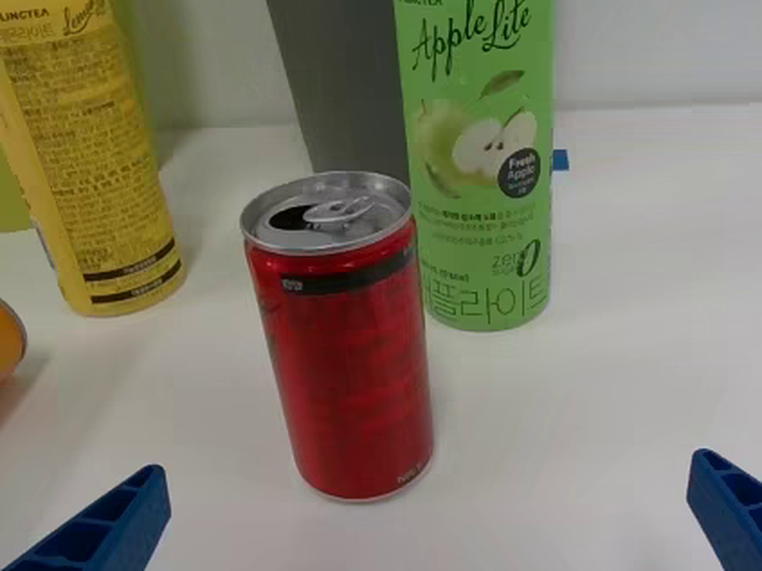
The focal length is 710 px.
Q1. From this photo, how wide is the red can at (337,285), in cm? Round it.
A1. 5cm

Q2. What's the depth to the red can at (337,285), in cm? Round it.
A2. 20cm

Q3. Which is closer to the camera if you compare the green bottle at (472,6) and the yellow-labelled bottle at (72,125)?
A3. the green bottle

